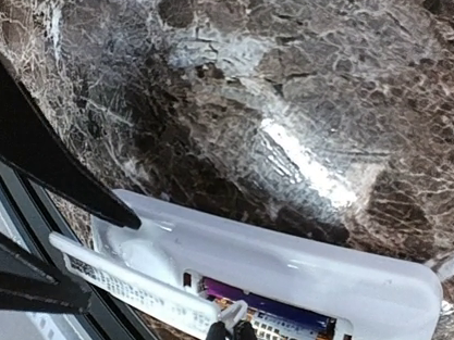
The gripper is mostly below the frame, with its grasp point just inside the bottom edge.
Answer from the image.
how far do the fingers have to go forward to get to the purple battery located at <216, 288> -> 2.0 cm
